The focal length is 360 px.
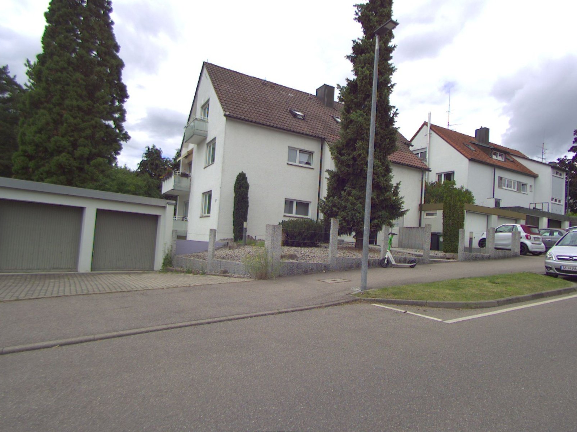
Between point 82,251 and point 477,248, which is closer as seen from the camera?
point 82,251

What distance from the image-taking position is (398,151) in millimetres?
23446

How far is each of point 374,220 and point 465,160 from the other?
21.4 meters

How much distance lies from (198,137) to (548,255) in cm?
1771

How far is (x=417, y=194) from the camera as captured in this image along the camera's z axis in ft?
75.8

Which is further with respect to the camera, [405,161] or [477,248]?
[405,161]

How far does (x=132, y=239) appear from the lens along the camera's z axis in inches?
523

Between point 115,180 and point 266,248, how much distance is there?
20534 millimetres

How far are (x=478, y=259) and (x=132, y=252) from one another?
13824 millimetres

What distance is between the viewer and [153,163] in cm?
3260

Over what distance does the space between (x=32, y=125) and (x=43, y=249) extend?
20.4 metres

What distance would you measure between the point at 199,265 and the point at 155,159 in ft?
78.0

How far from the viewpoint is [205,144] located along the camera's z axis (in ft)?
67.2

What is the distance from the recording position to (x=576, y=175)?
39.7 meters

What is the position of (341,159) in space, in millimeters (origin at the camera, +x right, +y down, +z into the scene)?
(2111, -2181, 14291)

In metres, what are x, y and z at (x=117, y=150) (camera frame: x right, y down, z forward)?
(-14.17, -5.19, 28.97)

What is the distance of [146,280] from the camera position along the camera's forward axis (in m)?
9.02

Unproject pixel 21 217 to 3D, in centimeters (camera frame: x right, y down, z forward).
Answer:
(-833, 6, 1083)

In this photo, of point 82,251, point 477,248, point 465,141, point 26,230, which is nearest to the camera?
point 26,230

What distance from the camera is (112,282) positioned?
28.3ft

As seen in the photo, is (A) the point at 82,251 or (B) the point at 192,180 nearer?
(A) the point at 82,251

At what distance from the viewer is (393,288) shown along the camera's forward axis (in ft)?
26.3

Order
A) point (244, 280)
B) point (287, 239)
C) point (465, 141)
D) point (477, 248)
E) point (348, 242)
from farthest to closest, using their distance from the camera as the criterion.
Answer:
point (465, 141) > point (477, 248) > point (348, 242) > point (287, 239) > point (244, 280)
